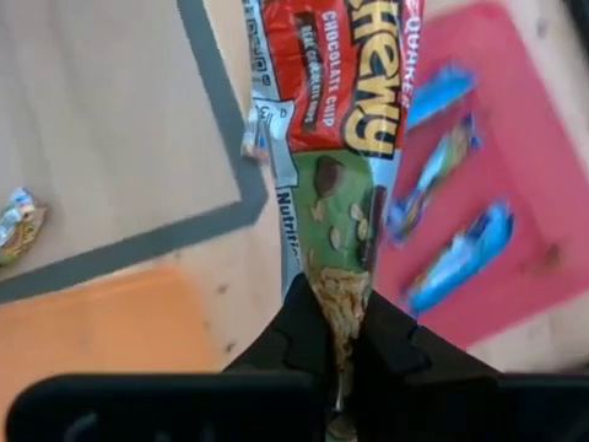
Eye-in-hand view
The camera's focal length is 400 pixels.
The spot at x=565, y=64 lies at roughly 40.2cm from the camera.
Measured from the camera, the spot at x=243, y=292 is 35.9cm away.
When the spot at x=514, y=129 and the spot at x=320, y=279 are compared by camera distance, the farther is the spot at x=514, y=129.
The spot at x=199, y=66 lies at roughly 38.0cm from the camera.
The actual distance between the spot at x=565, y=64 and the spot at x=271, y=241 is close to 34.6cm.
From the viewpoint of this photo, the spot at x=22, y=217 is 32.7cm away.
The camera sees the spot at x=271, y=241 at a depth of 36.6cm.
